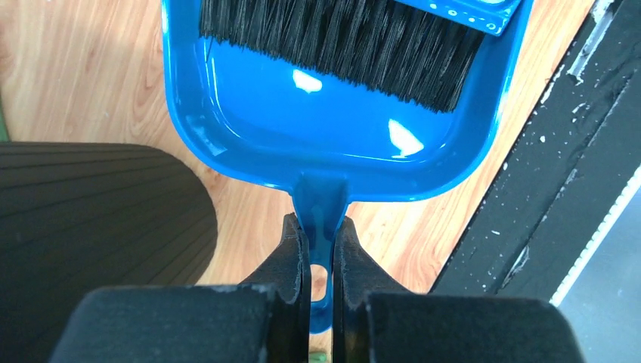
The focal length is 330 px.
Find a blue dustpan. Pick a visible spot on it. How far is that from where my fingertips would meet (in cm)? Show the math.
Where the fingertips would meet: pixel (323, 223), depth ≈ 14.9 cm
Blue dustpan: pixel (301, 134), depth ≈ 13.5 cm
Ahead = object depth - fingertip depth = 13.5 - 14.9 = -1.4 cm
Right of the fingertips ≈ -0.9 cm
Down from the fingertips ≈ -3.8 cm
Distance = √(ahead² + right² + down²) = √((-1.4)² + (-0.9)² + (-3.8)²) = 4.1 cm
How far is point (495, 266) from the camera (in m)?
0.35
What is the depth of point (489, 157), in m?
0.34
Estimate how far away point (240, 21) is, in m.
0.12
